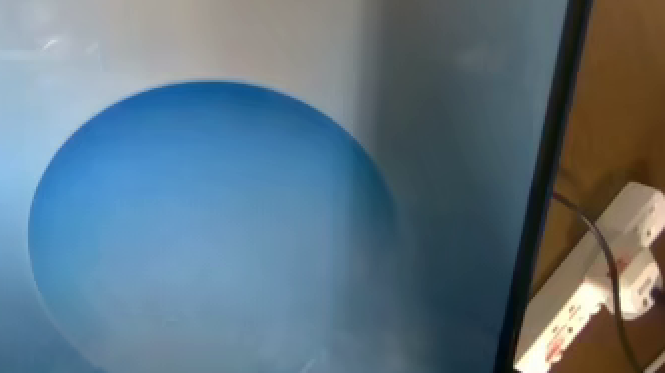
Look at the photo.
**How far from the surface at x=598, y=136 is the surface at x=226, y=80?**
Best guess: 20.3 in.

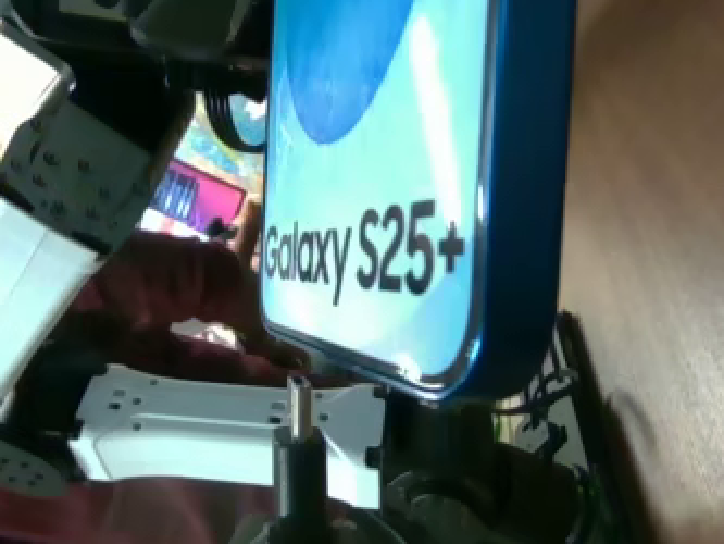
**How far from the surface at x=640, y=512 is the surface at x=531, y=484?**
Best guess: 2.8 in.

